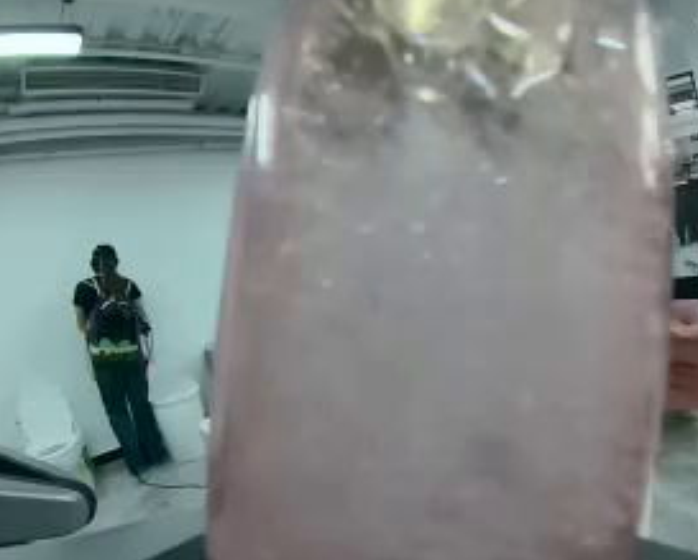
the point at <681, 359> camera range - 121cm
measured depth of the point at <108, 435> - 275cm
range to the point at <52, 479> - 19cm
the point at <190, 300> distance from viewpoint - 344cm
